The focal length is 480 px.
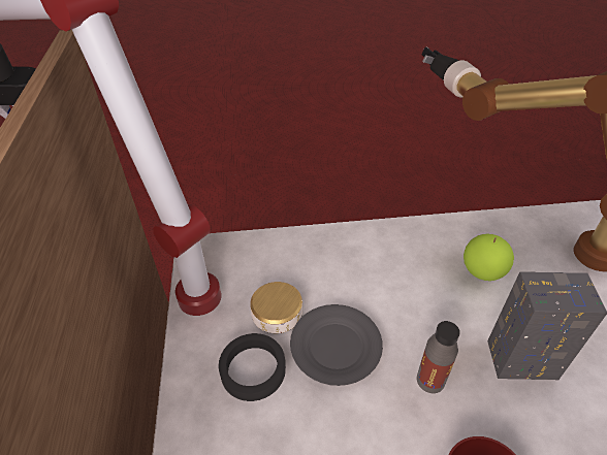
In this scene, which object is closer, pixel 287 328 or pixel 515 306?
pixel 515 306

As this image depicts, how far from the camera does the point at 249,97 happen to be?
8.727 ft

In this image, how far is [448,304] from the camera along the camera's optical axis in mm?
820

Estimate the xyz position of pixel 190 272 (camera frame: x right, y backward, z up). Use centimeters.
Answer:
(-17.5, -75.3, -7.0)

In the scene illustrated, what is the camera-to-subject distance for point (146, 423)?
849mm

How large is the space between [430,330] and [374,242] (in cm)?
21.0

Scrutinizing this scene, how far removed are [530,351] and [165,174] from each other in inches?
21.84

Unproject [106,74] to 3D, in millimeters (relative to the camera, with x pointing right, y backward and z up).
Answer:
(-228, -561, 177)

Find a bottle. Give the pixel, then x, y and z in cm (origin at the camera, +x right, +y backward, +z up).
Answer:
(439, 357), at (18.1, -64.3, -17.4)

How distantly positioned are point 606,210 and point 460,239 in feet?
0.808

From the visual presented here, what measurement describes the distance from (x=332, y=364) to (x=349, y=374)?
3.1cm

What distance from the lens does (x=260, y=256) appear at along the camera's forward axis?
90.4cm

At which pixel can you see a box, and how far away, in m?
[544, 325], 0.622 m

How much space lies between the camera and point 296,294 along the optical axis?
796 mm

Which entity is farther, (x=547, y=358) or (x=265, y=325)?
(x=265, y=325)

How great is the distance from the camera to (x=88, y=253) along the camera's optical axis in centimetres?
64.7

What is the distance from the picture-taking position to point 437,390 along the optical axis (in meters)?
0.702

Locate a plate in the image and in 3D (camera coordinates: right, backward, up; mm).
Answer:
(336, 345), at (51, -763, -186)

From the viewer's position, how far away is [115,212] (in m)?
0.774

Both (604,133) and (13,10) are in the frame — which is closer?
(13,10)
